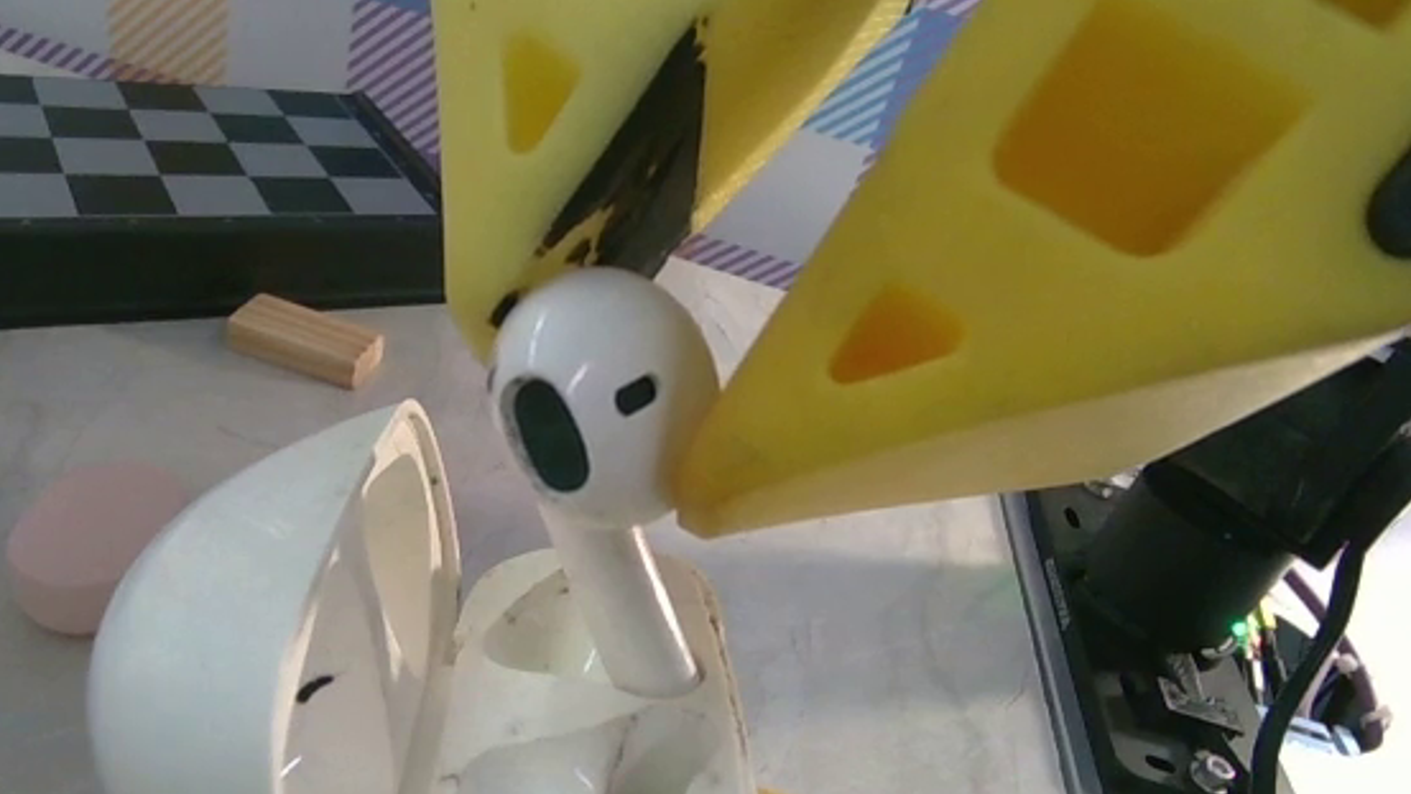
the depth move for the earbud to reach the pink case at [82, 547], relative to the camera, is farther
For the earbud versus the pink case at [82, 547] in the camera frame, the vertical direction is up.
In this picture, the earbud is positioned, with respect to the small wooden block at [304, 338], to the right.
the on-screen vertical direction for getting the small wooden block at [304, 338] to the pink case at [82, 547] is down
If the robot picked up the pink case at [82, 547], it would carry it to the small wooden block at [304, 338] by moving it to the right in the frame.
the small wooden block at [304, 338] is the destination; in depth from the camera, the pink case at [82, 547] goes farther
